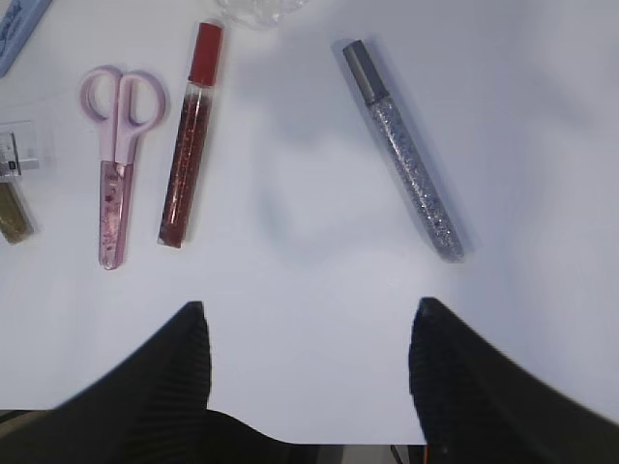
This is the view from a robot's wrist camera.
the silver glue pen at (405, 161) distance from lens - 0.253 m.
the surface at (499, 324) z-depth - 0.269 m.
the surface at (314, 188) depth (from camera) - 0.275 m.
